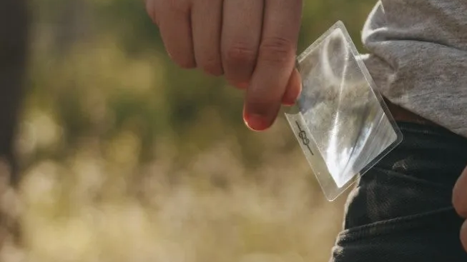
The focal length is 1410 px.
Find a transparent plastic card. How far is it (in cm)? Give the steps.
Pixel: (340, 113)
Opposite edges: (328, 30), (348, 187)
Size in the image = sqrt((348 - 328)^2 + (187 - 30)^2) = 158 px
Actual size ≈ 8.3 cm
Depth = focal length * actual size / size in the image = 1410 * 8.3 / 158 = 74.1 cm
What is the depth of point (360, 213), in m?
0.735
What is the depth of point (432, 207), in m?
0.704
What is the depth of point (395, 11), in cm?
75.5
